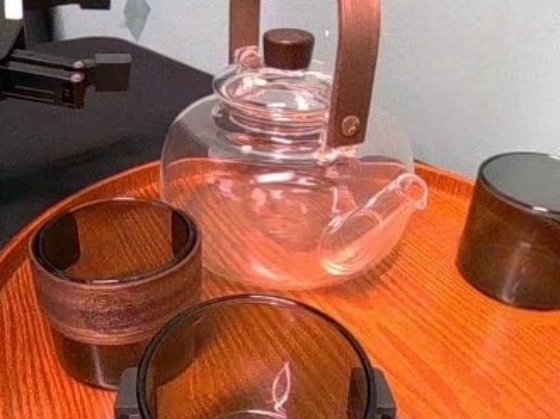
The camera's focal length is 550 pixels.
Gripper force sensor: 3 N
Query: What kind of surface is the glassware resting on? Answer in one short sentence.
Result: It is resting on a reddish-orange wooden tray with a raised rim.
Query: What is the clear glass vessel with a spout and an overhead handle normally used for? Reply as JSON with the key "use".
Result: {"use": "brewing and pouring tea"}
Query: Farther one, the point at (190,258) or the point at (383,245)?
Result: point at (383,245)
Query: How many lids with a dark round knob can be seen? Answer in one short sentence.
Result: There is one lid with a dark round knob.
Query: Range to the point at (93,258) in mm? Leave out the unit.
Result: 262
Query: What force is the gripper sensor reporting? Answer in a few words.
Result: 3 N
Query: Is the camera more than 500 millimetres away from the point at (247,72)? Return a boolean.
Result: False
